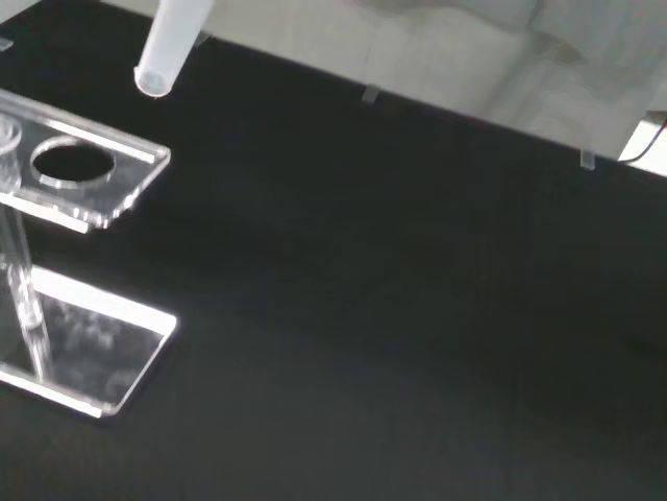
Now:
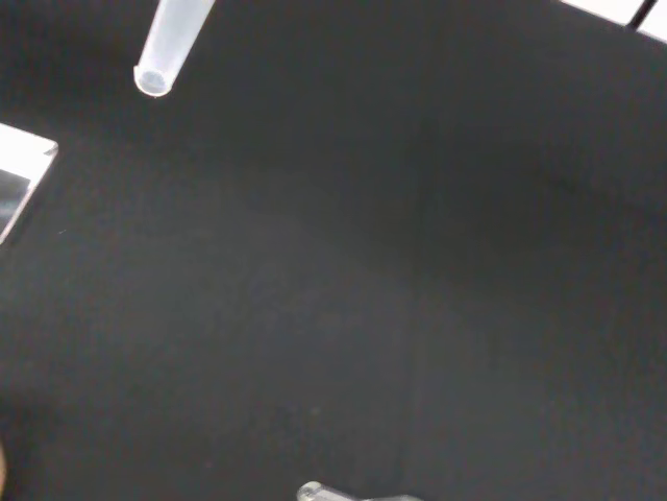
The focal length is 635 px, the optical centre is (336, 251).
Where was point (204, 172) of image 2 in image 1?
[301, 343]
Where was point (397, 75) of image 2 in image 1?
[486, 250]
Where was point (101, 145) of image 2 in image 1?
[213, 318]
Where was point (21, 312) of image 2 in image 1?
[130, 475]
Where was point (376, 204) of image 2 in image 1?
[465, 375]
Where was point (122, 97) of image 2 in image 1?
[234, 275]
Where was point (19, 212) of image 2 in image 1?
[138, 380]
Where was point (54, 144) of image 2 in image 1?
[174, 318]
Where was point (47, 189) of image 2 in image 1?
[164, 359]
